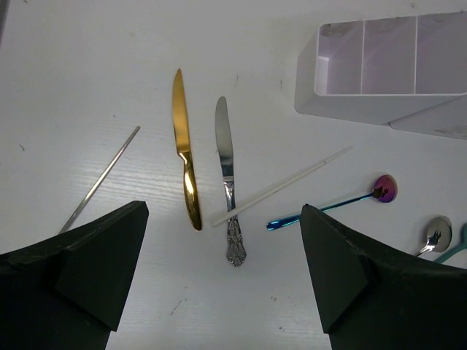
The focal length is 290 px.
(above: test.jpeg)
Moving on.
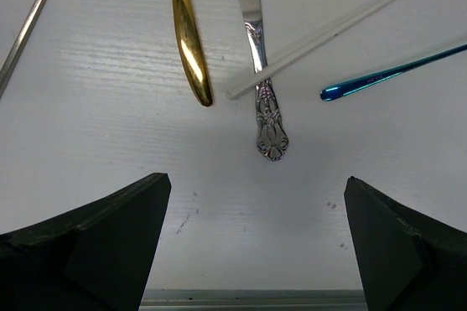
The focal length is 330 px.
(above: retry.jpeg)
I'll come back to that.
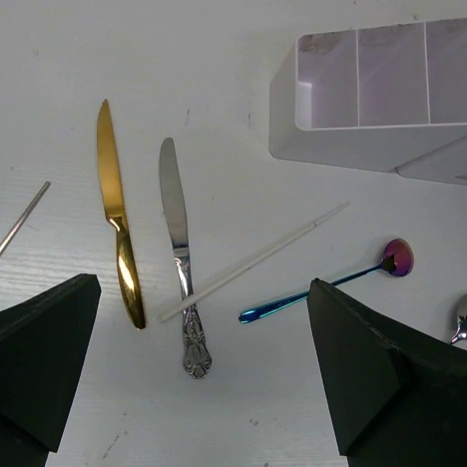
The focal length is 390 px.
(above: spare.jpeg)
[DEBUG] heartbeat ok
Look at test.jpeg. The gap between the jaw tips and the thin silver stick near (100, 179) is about 268 mm.
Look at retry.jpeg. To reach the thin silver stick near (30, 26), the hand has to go left.
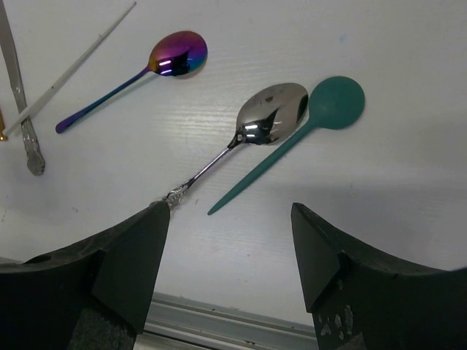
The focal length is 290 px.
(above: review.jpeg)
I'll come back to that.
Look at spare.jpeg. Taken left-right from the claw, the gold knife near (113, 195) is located 91 mm left.
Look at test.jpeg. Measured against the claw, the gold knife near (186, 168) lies left.
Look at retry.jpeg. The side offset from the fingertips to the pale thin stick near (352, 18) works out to 72 mm right.
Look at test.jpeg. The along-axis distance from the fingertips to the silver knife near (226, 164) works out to 178 mm.
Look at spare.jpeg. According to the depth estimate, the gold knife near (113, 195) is 362 mm from the camera.
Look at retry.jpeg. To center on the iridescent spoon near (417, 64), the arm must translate right.
